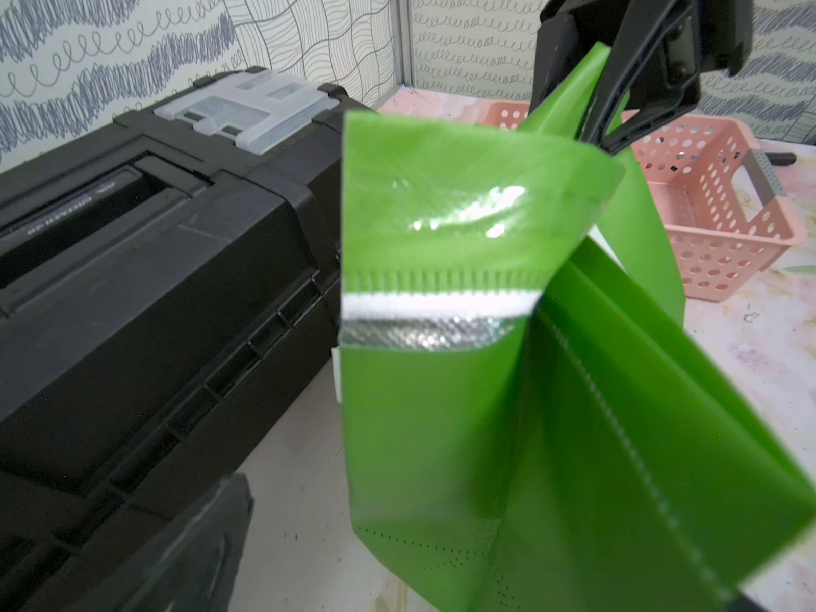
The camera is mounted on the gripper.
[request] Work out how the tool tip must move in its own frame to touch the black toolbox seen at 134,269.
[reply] It's 13.6 cm left, 2.4 cm up and 9.3 cm forward in the gripper's frame.
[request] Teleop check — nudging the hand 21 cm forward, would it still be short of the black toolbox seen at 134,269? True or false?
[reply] False
